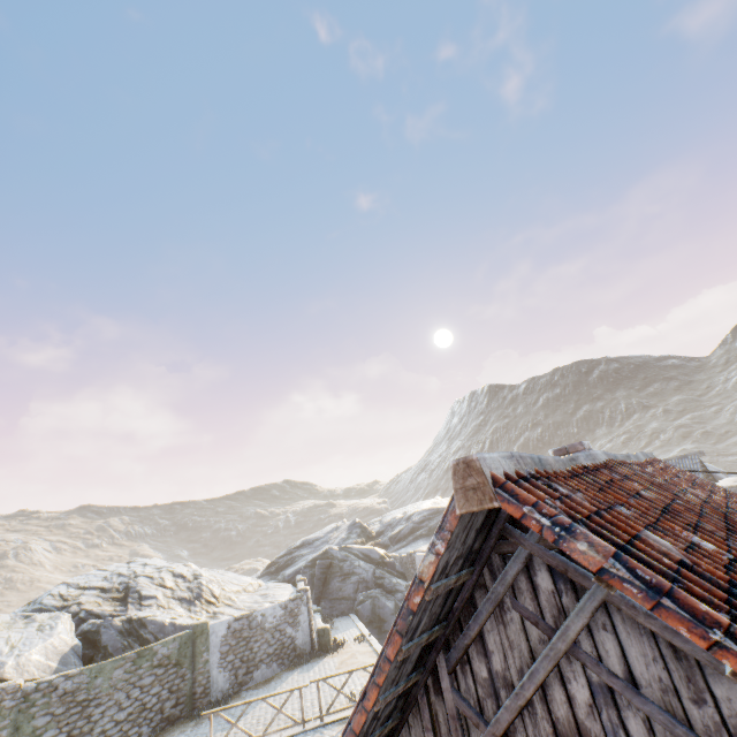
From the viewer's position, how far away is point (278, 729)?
12164mm

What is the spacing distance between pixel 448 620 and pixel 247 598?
29.0 meters

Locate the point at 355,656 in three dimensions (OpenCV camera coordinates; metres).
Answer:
(-0.66, 14.27, 18.23)

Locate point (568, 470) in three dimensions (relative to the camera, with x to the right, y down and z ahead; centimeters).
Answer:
(179, 92, 331)

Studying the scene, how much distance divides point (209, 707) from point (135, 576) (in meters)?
12.8

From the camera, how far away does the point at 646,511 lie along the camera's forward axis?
2893 mm

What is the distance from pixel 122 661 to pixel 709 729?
19513 millimetres

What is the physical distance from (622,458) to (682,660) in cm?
387

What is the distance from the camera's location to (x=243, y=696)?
16219 mm

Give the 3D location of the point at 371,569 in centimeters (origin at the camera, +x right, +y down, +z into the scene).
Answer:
(23, 1615, 2962)

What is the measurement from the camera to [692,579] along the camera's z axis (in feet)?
6.08

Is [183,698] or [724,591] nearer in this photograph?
[724,591]

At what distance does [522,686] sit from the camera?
249 cm

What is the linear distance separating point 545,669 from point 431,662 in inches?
36.7

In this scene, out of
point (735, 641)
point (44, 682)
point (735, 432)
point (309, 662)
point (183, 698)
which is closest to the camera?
point (735, 641)

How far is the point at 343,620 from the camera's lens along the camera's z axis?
2616 cm

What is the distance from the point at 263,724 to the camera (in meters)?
13.2

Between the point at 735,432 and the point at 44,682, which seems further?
the point at 735,432

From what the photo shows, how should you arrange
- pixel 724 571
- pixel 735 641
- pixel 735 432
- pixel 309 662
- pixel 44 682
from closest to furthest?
pixel 735 641 < pixel 724 571 < pixel 44 682 < pixel 309 662 < pixel 735 432

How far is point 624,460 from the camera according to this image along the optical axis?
5.41 meters

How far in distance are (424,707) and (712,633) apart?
2.37m

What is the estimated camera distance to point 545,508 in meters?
2.03
